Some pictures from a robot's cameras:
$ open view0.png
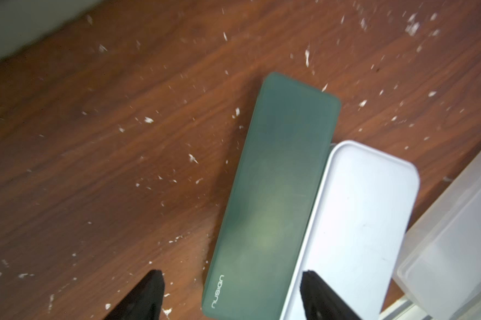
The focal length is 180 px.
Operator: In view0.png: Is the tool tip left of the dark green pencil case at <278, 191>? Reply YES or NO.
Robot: YES
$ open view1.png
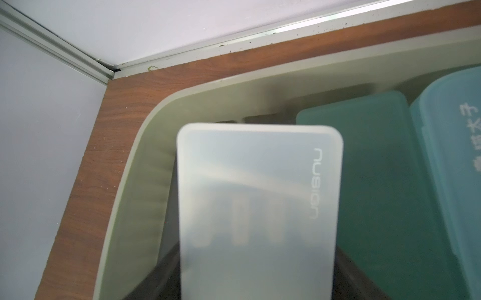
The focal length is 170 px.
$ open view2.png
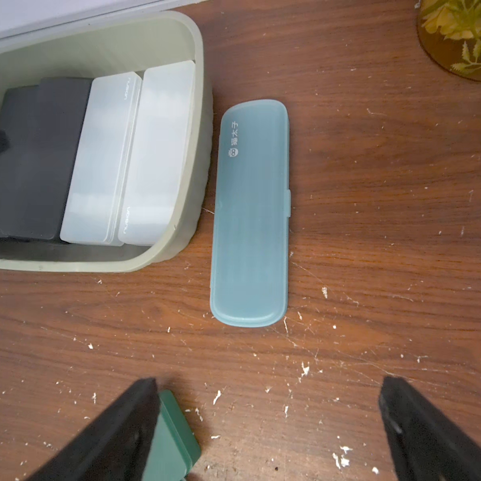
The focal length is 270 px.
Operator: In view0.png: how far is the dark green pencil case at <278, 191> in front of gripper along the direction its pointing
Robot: 6.4cm or so.
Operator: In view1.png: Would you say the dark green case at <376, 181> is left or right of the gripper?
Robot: Right.
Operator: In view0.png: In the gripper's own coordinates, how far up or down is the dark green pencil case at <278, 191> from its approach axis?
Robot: Around 0.2cm up, I think.
